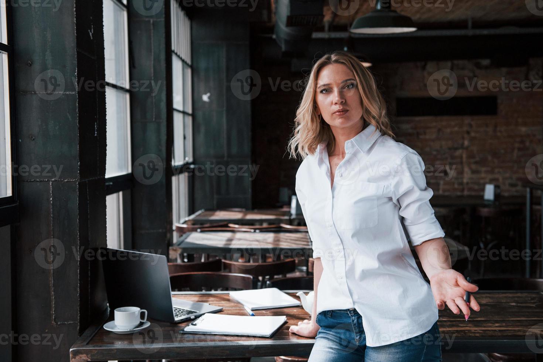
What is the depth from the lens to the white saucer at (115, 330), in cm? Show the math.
Edge pixels: (103, 326), (149, 326)
True size parallel to the image plane ~ 17.5 cm
Apparent size = 149 - 103 = 46 px
Focal length ~ 520 px
Depth = focal length * true size / apparent size = 520 * 17.5 / 46 = 197.8 cm
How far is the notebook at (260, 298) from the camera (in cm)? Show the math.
Edge pixels: (229, 292), (300, 303)
True size parallel to the image plane ~ 32.0 cm
Apparent size = sqrt((300 - 229)**2 + (303 - 292)**2) = 72 px
Depth = focal length * true size / apparent size = 520 * 32.0 / 72 = 231.1 cm
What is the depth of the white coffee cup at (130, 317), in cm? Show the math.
Edge pixels: (114, 318), (146, 318)
True size parallel to the image plane ~ 12.2 cm
Apparent size = 146 - 114 = 32 px
Depth = focal length * true size / apparent size = 520 * 12.2 / 32 = 198.2 cm
